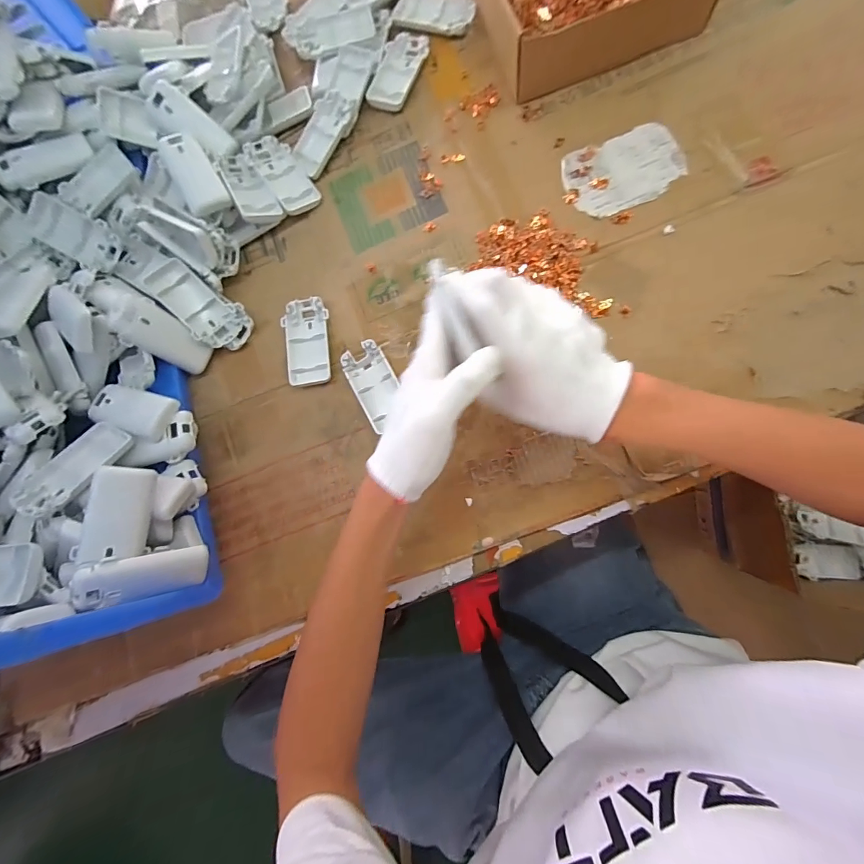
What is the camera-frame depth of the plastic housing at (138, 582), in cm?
35.8
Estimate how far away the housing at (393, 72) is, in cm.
48.9
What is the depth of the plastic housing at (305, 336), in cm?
46.0
